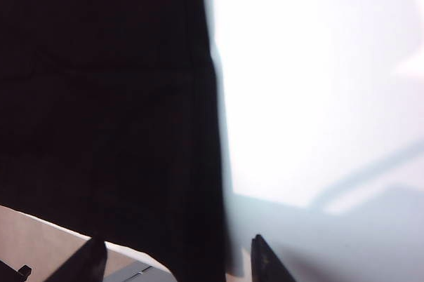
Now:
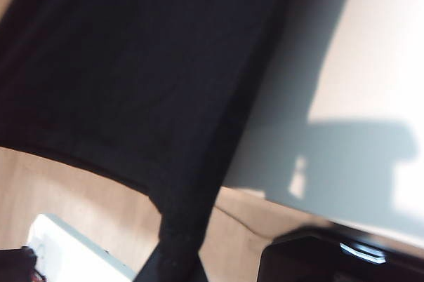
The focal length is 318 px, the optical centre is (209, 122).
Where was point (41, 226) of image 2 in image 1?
out of view
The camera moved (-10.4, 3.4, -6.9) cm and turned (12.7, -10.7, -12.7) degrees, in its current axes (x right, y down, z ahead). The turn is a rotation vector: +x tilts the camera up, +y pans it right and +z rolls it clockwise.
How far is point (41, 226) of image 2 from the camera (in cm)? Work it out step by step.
In image 1: out of view, so can't triangulate
Depth ≈ 53.2 cm
